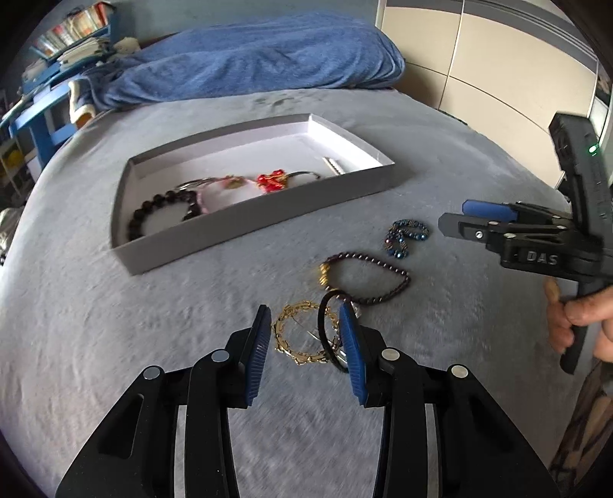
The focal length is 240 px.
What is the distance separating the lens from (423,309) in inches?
6.40

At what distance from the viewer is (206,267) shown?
175 mm

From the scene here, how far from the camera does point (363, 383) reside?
0.066m

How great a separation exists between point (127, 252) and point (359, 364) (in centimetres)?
17.4

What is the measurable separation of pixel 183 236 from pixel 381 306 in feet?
0.518

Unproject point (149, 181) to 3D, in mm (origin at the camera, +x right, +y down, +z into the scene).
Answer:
(-208, -96, 253)

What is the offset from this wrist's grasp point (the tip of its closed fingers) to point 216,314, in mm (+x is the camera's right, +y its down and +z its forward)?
(-62, 7, 21)

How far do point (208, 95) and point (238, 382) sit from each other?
34.78 inches

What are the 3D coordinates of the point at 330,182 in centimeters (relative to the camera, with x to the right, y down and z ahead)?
(2.1, -6.4, 20.6)

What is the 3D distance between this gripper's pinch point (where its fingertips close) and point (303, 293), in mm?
37

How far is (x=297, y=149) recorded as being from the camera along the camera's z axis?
12.25 inches

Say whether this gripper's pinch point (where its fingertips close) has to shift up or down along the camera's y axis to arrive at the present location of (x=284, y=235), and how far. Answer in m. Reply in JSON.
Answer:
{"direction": "up", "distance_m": 0.051}

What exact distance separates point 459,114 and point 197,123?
4.657 feet

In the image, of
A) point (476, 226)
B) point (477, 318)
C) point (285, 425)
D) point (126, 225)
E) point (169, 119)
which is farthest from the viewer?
point (169, 119)

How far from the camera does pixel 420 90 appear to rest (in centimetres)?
118.7

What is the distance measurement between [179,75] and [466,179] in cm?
92.1

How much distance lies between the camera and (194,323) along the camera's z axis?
0.145m

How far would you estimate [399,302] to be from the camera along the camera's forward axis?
0.167 meters

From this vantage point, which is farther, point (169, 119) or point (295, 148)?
point (169, 119)

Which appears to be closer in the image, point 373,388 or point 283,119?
point 373,388

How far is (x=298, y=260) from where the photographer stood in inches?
7.34

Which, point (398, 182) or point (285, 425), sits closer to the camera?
point (285, 425)

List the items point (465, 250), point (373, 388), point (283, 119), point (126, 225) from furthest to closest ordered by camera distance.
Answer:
point (283, 119) → point (465, 250) → point (126, 225) → point (373, 388)

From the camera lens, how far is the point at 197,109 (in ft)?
1.572

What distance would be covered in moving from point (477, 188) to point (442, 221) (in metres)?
0.249

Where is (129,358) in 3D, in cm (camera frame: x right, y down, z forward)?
(-12.4, 7.4, 11.8)

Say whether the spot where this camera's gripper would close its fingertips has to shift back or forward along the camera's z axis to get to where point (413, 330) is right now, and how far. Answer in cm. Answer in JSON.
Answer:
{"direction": "forward", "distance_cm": 2.0}
